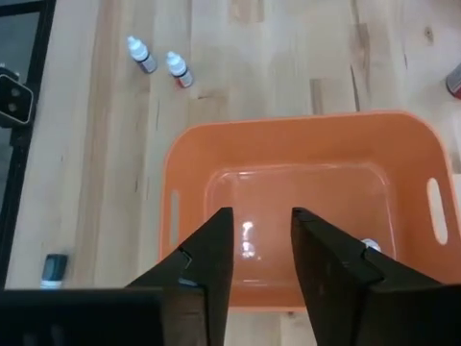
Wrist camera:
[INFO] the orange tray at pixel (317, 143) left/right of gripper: right
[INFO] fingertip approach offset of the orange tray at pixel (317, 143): 16.5 cm
